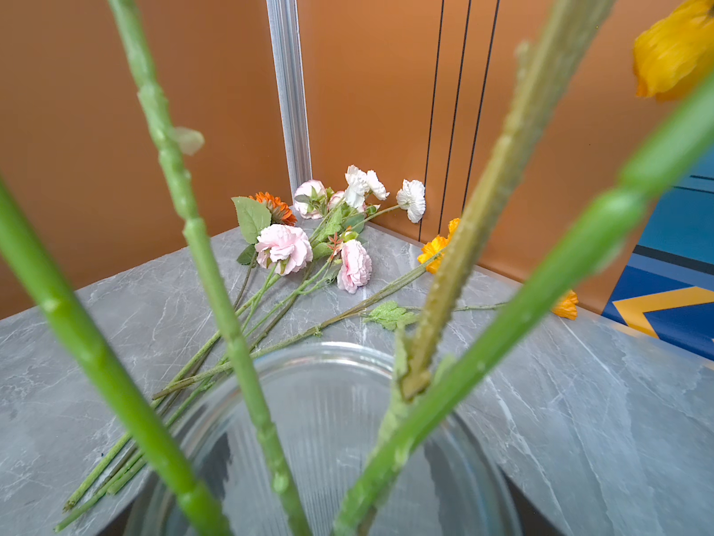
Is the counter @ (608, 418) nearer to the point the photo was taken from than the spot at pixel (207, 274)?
no
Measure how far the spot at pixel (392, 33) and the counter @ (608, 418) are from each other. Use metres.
around 0.518 metres
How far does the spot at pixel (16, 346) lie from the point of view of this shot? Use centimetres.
around 34.7 centimetres
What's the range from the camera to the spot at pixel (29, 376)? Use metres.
around 0.312 metres
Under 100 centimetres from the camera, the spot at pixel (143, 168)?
yes
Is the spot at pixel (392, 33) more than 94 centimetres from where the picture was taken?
no
